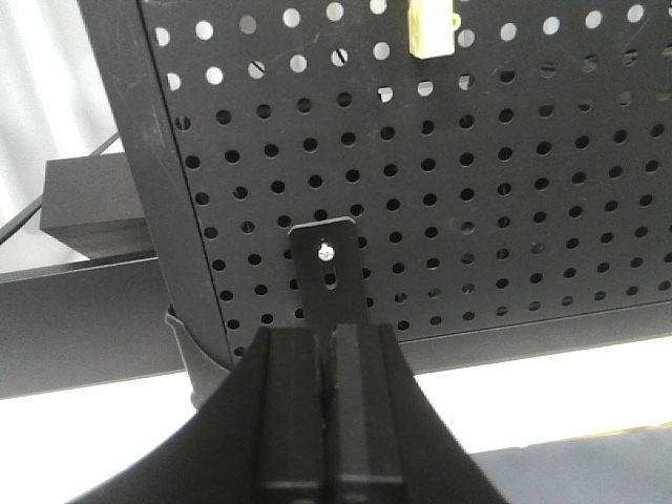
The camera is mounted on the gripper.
distance camera the spot at x=120, y=429
Use cm.
26.3 cm

Camera-to-spot at x=43, y=145 range (cm)?
94.8 cm

By what amount is the spot at x=24, y=335 deeper than the spot at x=215, y=296 (cm)?
3.6 cm

For this image, determine the depth of the spot at x=471, y=48. Use cm.
19.6 cm

Can you tell how far the spot at x=379, y=151 is from the camera (cm)?
21.0 cm

Please report the distance between the lens and the spot at x=193, y=253. Use cm.
22.5 cm

Any idea how far the spot at x=193, y=253 is from the spot at x=215, y=296 (cm)?
2.4 cm

